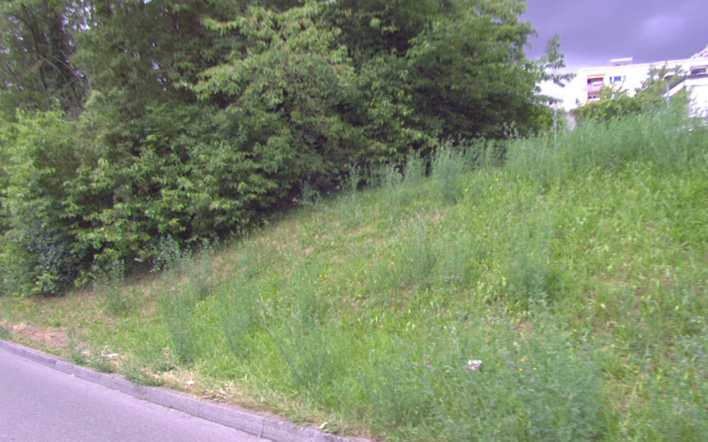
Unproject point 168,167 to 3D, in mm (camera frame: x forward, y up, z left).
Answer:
(11194, 1026, 3688)

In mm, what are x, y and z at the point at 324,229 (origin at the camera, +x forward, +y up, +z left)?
(9365, -153, 488)

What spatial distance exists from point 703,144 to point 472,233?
289 centimetres

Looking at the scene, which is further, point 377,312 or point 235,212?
point 235,212

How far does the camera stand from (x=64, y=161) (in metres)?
12.3

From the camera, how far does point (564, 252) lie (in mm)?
5347

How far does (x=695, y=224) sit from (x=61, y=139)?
11.1m

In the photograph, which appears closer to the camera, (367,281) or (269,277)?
(367,281)

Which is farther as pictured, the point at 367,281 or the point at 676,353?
the point at 367,281

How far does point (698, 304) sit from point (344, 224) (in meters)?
5.81

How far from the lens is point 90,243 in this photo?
10.9 metres

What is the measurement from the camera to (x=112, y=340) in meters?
8.49

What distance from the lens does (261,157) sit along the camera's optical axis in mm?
11466

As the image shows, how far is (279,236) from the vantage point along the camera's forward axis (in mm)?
10055

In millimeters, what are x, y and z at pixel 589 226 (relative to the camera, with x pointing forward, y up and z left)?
(6062, -65, -2557)

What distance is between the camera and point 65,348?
28.8ft

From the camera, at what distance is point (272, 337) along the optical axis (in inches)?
263

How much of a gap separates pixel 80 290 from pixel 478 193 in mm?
8819

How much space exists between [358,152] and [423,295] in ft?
18.9

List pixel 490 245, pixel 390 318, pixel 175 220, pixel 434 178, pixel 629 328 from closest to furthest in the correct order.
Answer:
pixel 629 328
pixel 390 318
pixel 490 245
pixel 434 178
pixel 175 220

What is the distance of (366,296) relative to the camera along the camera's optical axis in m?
6.78

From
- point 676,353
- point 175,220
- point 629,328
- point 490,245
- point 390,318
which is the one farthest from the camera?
point 175,220

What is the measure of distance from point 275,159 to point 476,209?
14.2 feet
